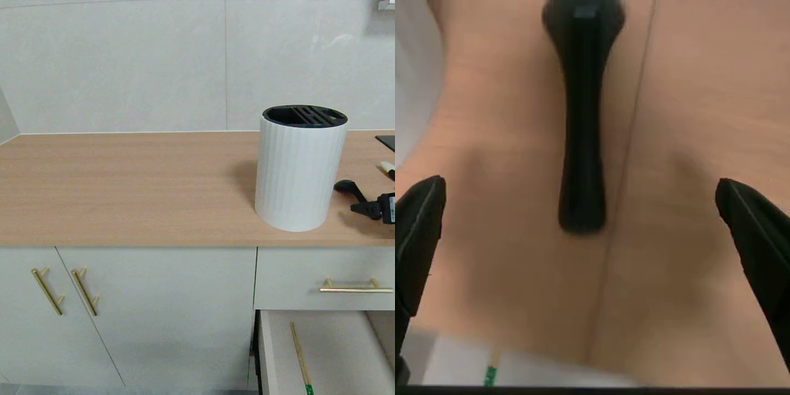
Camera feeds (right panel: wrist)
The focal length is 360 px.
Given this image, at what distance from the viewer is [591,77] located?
18.7cm

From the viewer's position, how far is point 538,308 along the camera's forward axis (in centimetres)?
16.7

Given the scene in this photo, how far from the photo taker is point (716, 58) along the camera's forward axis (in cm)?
23.1

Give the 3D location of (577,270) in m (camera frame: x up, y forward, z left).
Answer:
(-0.035, 0.174, 0.008)

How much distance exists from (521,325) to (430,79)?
13.9 cm

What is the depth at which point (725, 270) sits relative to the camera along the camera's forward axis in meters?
0.181

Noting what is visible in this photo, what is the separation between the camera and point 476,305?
16.5 cm

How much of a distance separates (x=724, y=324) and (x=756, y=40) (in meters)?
0.176

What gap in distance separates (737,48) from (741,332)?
0.170m

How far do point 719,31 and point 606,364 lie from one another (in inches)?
8.34

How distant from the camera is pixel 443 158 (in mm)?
188

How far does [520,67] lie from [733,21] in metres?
0.143

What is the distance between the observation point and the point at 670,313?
0.561 ft

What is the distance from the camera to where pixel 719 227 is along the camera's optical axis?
188mm

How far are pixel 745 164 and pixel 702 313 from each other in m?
0.084

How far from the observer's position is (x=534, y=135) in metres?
0.198

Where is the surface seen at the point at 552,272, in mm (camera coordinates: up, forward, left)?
(-36, 173, 20)

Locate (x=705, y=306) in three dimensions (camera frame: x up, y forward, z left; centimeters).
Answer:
(-5.1, 17.4, -5.2)
